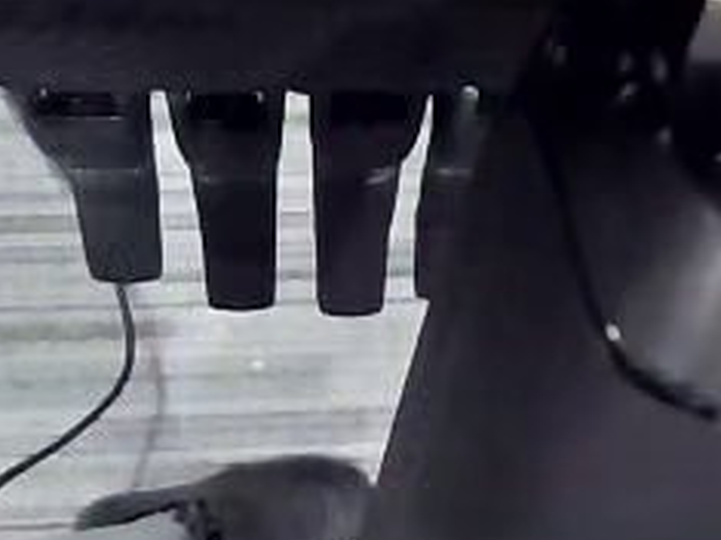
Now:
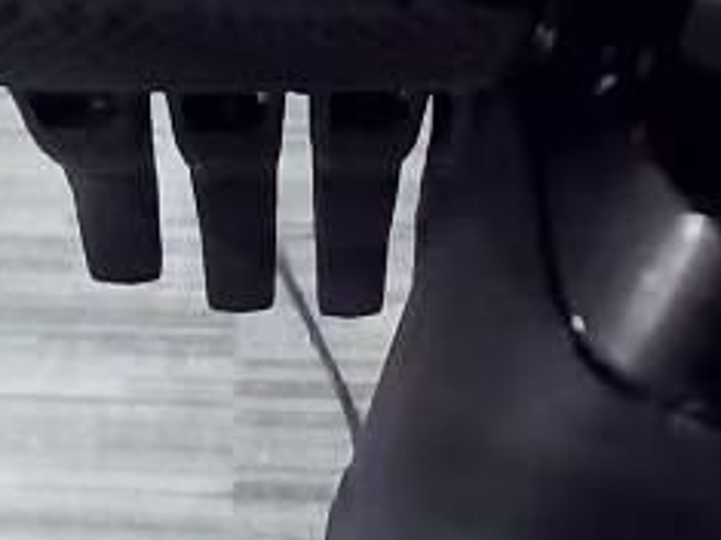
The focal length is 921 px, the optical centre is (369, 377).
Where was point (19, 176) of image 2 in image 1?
out of view
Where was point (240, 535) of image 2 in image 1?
out of view
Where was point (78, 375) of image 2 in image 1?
out of view
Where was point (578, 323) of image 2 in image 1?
on the gripper
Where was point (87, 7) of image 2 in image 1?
on the gripper
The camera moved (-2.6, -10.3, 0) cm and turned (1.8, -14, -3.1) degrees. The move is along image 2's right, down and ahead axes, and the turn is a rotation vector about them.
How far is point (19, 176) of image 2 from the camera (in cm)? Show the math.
In image 1: out of view, so can't triangulate
Estimated depth: about 72.1 cm
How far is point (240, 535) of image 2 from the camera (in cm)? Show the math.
In image 1: out of view, so can't triangulate
Estimated depth: about 67.9 cm
